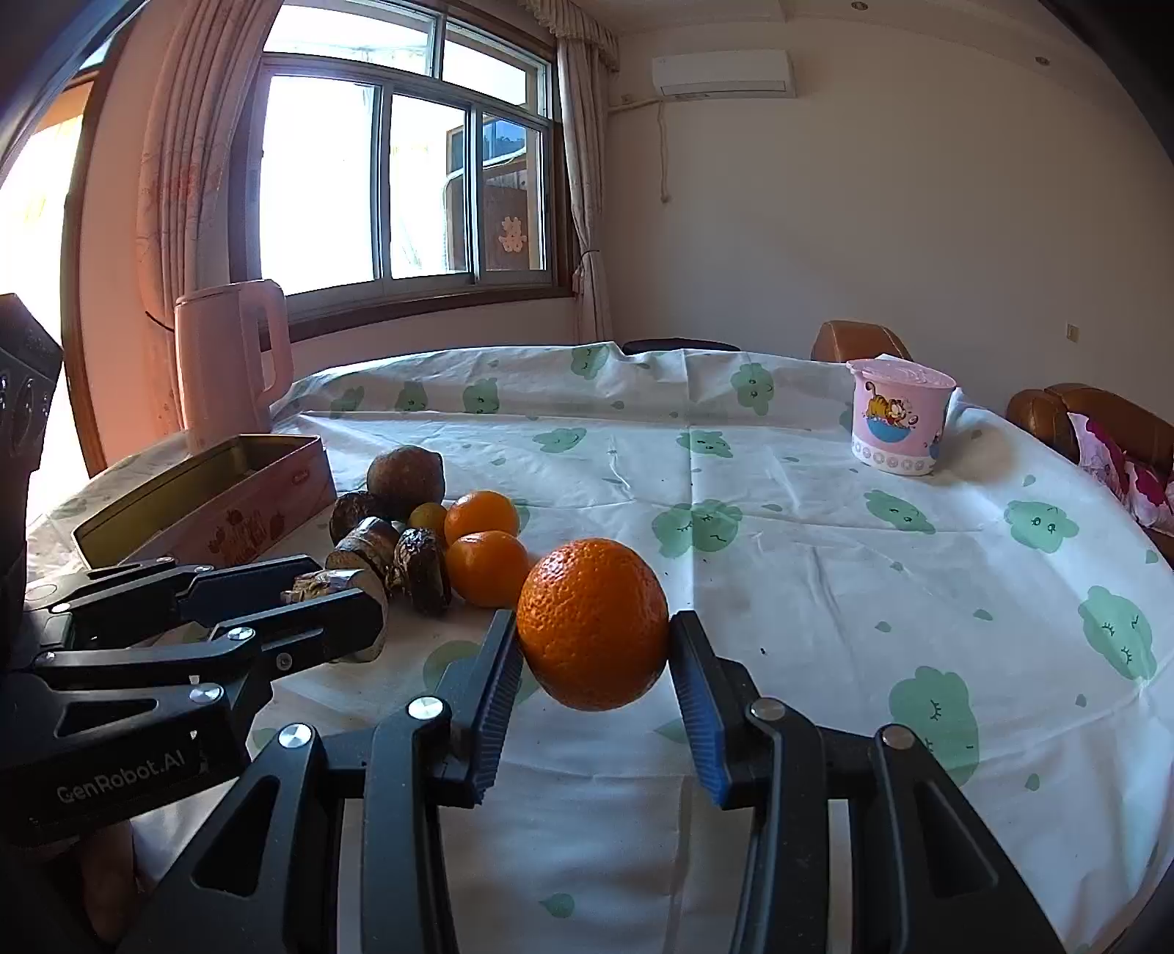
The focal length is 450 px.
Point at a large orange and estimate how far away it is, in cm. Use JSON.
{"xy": [593, 610], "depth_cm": 10.0}
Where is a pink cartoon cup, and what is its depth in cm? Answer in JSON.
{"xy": [899, 405], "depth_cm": 29.1}
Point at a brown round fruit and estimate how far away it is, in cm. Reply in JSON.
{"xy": [405, 478], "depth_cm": 23.8}
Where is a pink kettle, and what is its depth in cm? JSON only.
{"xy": [226, 398], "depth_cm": 41.7}
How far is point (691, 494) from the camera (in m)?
0.281
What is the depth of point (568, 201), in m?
2.051
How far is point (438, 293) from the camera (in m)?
1.600
